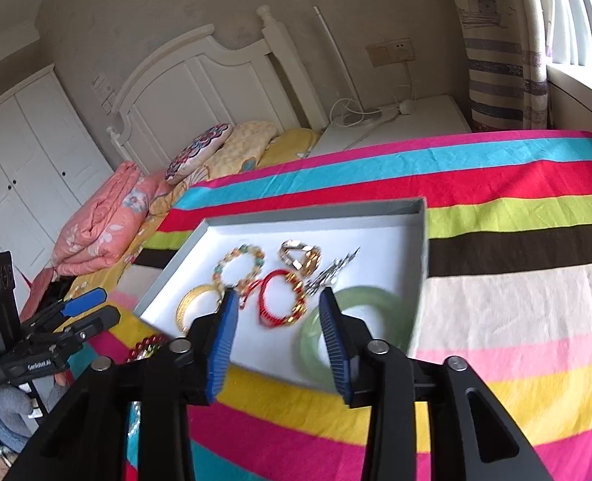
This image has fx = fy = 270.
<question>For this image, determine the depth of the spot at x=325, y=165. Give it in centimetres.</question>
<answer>41 centimetres.</answer>
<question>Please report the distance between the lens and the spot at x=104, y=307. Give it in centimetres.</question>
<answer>18 centimetres.</answer>
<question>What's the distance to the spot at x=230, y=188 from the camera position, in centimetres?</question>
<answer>50 centimetres.</answer>
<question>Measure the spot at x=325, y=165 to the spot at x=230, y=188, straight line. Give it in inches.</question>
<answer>8 inches.</answer>
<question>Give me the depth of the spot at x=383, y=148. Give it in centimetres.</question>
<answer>37 centimetres.</answer>
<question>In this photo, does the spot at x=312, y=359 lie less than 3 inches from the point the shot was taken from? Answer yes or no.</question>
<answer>No.</answer>
